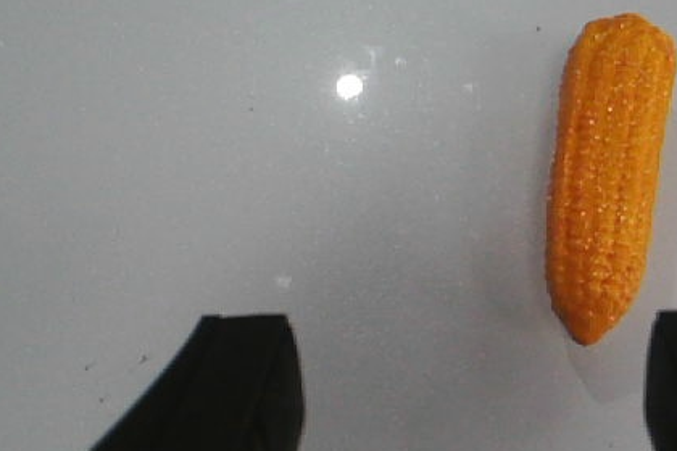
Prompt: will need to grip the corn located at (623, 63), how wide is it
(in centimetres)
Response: Approximately 4.0 cm.

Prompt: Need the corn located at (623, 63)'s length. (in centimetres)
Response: Probably 13.4 cm.

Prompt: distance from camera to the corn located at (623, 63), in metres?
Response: Estimated at 0.319 m.

